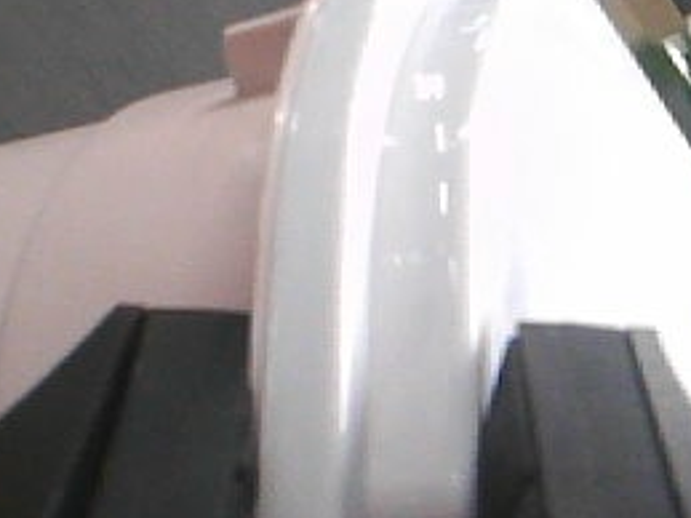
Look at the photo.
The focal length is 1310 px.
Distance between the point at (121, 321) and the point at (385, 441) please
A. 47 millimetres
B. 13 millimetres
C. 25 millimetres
C
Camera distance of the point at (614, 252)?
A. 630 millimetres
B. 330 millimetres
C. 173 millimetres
C
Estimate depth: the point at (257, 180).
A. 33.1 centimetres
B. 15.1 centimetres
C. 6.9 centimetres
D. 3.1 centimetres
B
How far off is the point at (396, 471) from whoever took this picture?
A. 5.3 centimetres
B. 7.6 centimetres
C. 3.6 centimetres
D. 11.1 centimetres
D
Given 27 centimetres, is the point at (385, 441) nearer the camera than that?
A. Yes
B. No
A
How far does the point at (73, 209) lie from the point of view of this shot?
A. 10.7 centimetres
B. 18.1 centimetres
B
